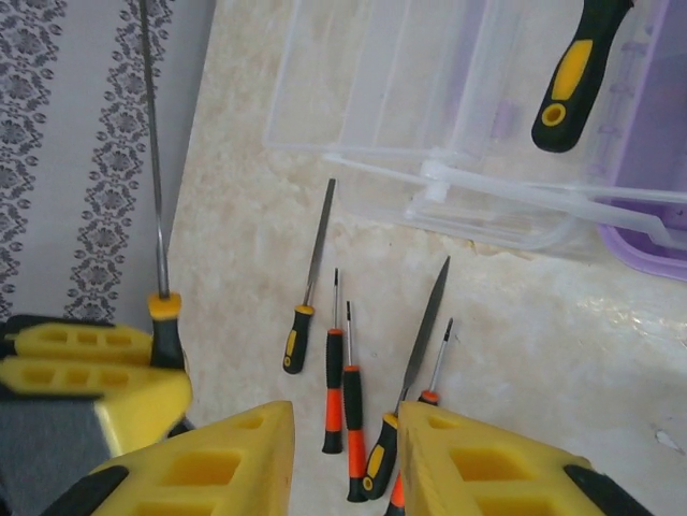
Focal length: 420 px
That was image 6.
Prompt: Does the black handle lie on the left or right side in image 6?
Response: right

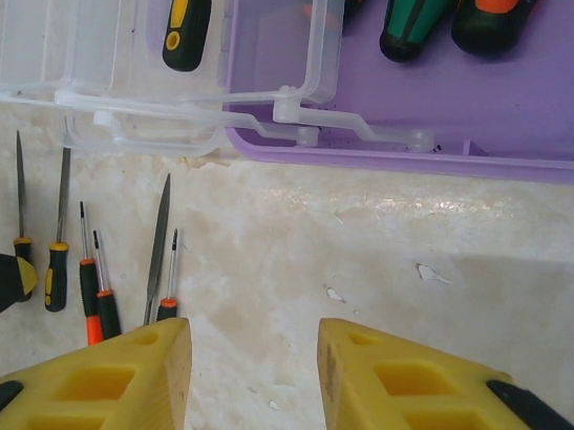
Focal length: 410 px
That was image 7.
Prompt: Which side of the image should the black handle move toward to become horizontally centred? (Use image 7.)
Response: right

